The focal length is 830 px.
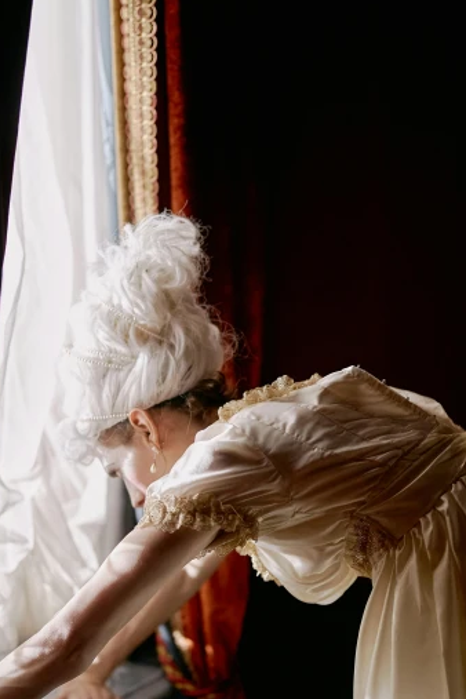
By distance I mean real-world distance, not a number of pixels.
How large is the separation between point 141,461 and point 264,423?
0.30m

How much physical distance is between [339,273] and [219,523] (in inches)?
43.8

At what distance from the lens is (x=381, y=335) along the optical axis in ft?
6.72

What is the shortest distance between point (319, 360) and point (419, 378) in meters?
0.28

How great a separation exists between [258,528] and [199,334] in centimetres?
34

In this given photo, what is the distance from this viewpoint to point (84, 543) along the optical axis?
1541 millimetres

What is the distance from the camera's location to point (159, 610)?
1462 millimetres

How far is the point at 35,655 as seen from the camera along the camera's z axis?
1.03m

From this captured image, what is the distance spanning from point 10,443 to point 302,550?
0.55m

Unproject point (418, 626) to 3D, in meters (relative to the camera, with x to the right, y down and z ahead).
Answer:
(0.25, 0.37, 1.10)

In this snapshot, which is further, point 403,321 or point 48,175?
point 403,321

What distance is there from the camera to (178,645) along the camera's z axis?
1.54m

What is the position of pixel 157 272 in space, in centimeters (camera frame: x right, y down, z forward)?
(-12, -12, 128)

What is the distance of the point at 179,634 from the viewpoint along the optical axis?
1.55 metres

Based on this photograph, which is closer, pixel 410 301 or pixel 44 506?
pixel 44 506

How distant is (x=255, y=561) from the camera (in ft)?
4.39

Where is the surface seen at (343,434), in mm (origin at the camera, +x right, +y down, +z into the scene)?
(150, 116, 1122)

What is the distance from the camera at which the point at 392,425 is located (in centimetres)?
118

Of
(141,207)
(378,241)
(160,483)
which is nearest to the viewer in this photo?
(160,483)

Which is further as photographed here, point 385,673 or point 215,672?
point 215,672

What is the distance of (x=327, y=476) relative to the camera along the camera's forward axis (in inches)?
42.9

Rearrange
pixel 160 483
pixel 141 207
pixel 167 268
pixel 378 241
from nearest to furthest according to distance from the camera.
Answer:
pixel 160 483, pixel 167 268, pixel 141 207, pixel 378 241
